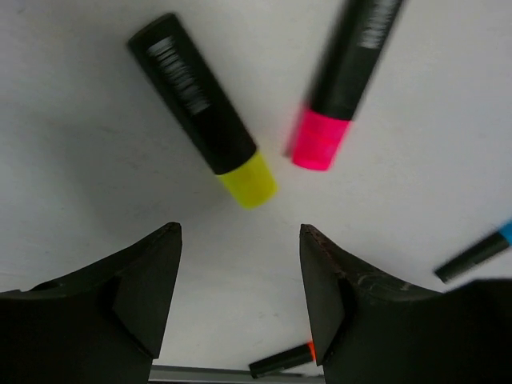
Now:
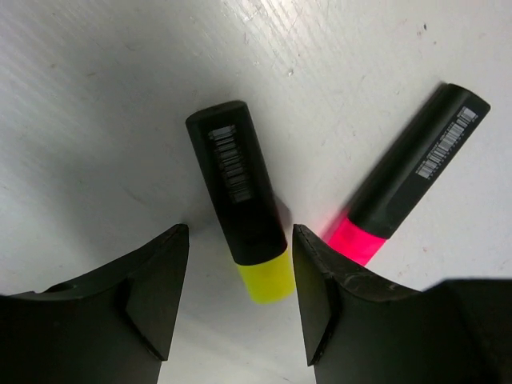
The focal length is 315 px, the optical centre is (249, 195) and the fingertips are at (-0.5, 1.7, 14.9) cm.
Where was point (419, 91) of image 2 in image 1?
out of view
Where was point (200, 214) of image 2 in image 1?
[171, 135]
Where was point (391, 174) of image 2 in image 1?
[338, 53]
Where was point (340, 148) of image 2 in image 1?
[283, 38]
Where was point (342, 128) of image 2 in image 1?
[280, 16]
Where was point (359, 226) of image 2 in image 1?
[322, 113]
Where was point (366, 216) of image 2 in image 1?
[326, 102]
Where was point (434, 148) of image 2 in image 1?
[371, 14]
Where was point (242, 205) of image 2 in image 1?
[202, 115]
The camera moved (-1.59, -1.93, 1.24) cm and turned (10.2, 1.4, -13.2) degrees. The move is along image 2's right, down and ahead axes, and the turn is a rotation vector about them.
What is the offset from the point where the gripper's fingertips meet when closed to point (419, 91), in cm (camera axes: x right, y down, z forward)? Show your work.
In image 1: out of view, so can't triangulate
Depth ≈ 13.2 cm
Right of the camera = (x - centre x) * depth / focal length = (419 - 249) * 13.2 / 315 = 7.1 cm
Down from the camera = (y - centre y) * depth / focal length = (91 - 195) * 13.2 / 315 = -4.4 cm
From the fingertips = (right, down, depth) - fingertips = (7.1, -4.4, 13.2) - (-0.5, 1.7, 14.9) = (7.6, -6.1, -1.7) cm
Between the fingers? no
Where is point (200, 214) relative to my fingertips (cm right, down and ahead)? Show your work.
In image 1: (171, 135)
Lens distortion: small
Without the rotation = (171, 135) rotated by (-10.2, -1.4, 13.2) degrees = (174, 174)
Parallax in y = 174 - 214 = -40 px
Pixels from centre = 174 - 195 = -21 px
Depth = (focal length * move down - pixels from centre * move ahead) / parallax = (315 * (-1.93) - (-21) * 1.24) / (-40) = (-607.95 - (-26.04)) / (-40) = -581.91 / (-40) = 14.5 cm
Right of the camera = (x - centre x) * depth / focal length = (200 - 249) * 14.5 / 315 = -2.3 cm
Down from the camera = (y - centre y) * depth / focal length = (214 - 195) * 14.5 / 315 = 0.9 cm
From the fingertips = (right, down, depth) - fingertips = (-2.3, 0.9, 14.5) - (-0.5, 1.7, 14.9) = (-1.8, -0.8, -0.4) cm
Between the fingers? yes
